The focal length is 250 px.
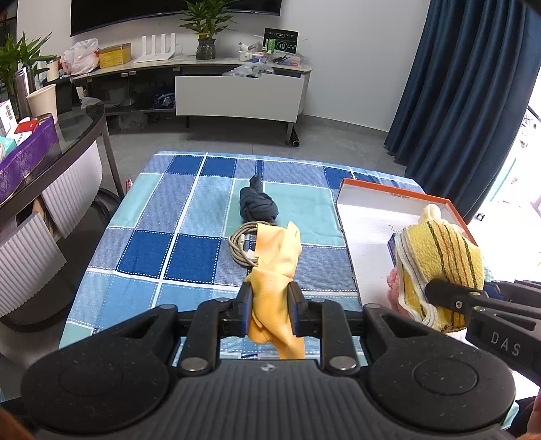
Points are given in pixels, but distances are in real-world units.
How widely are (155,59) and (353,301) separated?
1544 mm

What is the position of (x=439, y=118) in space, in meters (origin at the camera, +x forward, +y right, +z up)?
(1.030, 0.909, 0.604)

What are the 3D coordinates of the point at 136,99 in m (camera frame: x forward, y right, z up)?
(1.185, -0.783, 0.777)

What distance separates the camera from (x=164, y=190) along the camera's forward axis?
37.8 centimetres

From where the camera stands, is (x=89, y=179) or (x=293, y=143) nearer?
(x=89, y=179)

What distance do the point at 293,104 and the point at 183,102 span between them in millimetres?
532

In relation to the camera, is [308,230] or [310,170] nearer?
[308,230]

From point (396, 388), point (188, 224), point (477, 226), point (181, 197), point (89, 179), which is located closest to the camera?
point (396, 388)

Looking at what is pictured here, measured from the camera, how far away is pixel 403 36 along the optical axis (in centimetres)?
110.0

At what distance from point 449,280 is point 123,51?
172.8 centimetres

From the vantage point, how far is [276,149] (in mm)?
1331

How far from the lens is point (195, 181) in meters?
0.405

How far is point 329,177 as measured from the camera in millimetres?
462

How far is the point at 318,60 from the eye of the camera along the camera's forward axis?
4.292 ft

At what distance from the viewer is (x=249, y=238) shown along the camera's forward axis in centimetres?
33.0

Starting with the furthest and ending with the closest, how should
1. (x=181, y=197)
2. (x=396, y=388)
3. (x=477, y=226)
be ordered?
(x=477, y=226)
(x=181, y=197)
(x=396, y=388)

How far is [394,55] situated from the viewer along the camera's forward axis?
1215 mm

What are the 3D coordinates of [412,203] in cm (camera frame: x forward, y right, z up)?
(39.5, 25.3, 5.1)

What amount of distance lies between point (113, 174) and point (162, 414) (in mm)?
856

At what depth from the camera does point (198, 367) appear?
58 mm

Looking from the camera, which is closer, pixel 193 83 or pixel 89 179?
pixel 89 179

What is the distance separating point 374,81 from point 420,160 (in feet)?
2.115

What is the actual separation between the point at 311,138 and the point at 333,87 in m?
0.410
